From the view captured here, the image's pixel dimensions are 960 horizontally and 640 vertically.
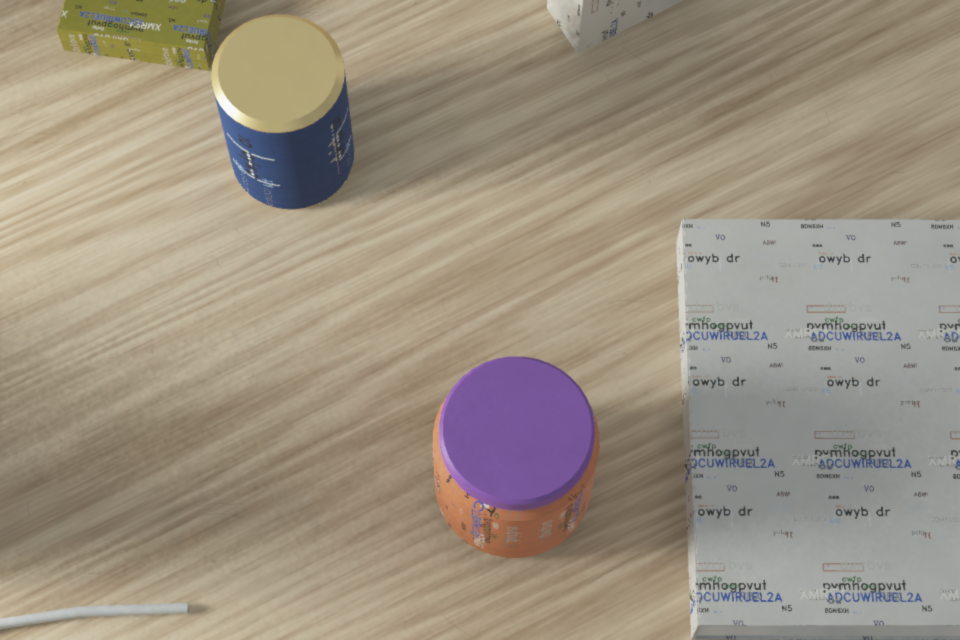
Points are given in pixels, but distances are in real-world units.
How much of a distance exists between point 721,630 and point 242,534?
27.1 cm

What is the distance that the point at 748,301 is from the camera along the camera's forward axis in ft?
3.80

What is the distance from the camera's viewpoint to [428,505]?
1.15 meters

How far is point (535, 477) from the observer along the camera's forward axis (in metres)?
1.05

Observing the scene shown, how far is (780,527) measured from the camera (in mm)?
1109

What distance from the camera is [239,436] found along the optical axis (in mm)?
1163

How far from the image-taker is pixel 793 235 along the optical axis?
3.849 ft

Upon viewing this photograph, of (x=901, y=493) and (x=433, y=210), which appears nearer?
(x=901, y=493)

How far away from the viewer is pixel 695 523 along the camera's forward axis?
1111 mm

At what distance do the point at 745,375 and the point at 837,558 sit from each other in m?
0.12

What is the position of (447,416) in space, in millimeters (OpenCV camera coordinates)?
(-17, 50, 1062)

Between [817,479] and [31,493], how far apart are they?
440 mm

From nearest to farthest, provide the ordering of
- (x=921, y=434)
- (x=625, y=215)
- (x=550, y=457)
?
(x=550, y=457) < (x=921, y=434) < (x=625, y=215)

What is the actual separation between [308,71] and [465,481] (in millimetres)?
249

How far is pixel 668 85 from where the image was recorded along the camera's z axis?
49.13 inches

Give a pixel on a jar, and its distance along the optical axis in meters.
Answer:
(515, 456), 1.054 meters

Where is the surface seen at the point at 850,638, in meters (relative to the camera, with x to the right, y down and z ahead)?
(0.204, 0.175, 1.121)

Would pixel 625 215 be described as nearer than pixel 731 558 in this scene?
No
